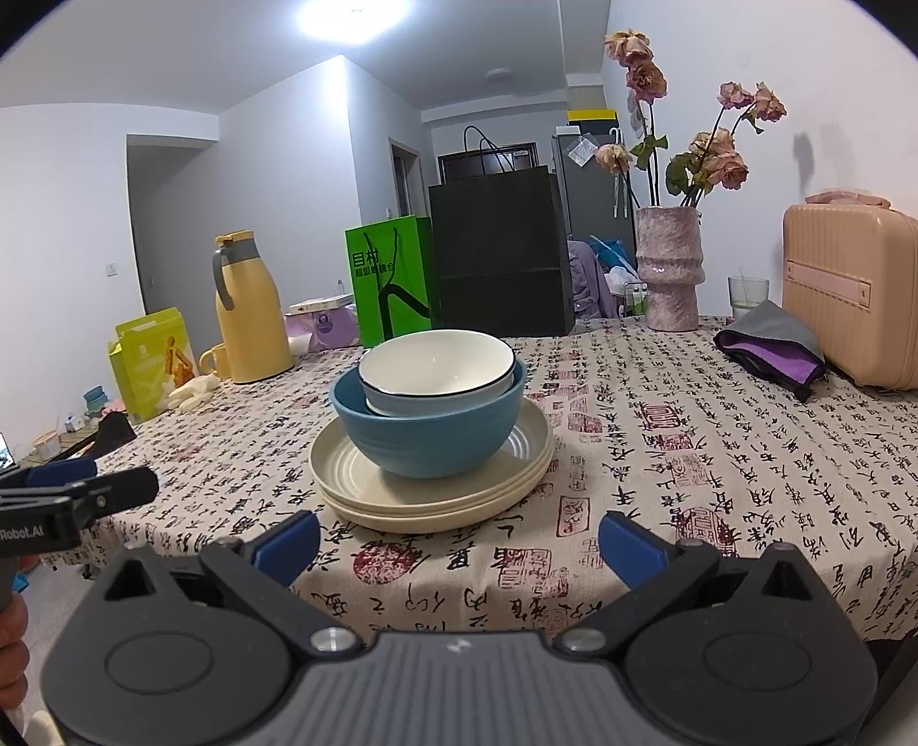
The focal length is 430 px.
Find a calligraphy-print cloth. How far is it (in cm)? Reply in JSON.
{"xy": [667, 434], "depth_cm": 38.7}
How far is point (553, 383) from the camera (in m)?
0.570
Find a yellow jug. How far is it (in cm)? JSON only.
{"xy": [250, 314], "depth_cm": 78.7}
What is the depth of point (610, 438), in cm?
38.9
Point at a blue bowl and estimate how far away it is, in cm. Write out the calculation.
Pixel: (431, 446)
Edge pixels: (343, 425), (517, 417)
Apparent span = √((517 − 343)² + (425 − 417)²) = 174 px
Real span ≈ 12.4 cm
Depth = focal length × real span / apparent span = 430 × 12.4 / 174 = 30.6 cm
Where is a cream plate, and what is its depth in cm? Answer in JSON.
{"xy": [349, 477], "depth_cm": 35.4}
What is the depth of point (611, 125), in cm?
273.1
